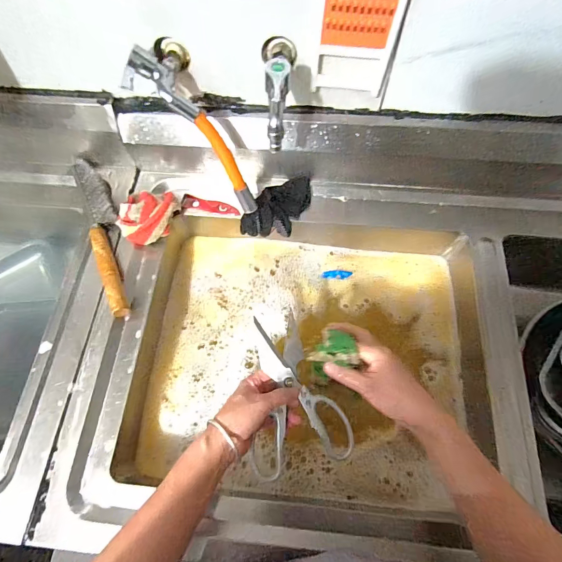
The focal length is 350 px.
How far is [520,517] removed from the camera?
0.33 meters

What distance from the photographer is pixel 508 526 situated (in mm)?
331

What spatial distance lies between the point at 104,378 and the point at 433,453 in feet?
1.43

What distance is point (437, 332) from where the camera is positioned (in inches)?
24.26

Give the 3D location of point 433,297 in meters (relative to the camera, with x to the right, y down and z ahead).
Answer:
(0.279, 0.030, 0.632)

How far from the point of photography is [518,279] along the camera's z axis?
75.7 centimetres

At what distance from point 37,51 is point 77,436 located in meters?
0.59

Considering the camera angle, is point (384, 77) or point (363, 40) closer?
point (363, 40)

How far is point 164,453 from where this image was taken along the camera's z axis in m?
0.53

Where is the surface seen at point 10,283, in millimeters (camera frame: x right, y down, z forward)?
(-573, 6, 733)

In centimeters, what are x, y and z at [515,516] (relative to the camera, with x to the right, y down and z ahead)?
(22.6, 22.7, 33.4)

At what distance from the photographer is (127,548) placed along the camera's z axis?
32.0 cm

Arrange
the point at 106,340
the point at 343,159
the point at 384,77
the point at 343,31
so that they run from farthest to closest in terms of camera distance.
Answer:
1. the point at 343,159
2. the point at 106,340
3. the point at 384,77
4. the point at 343,31

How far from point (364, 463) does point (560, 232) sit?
776mm

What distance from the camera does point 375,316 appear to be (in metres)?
0.62

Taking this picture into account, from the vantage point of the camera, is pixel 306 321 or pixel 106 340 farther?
pixel 306 321

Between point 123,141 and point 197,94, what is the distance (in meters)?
0.16

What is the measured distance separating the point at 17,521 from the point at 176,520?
230mm

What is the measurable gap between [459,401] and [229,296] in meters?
0.43

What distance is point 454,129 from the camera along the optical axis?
52.1cm

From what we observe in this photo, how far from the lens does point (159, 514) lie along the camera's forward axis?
346mm

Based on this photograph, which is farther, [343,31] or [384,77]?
[384,77]

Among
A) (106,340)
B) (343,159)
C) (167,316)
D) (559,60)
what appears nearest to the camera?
(106,340)
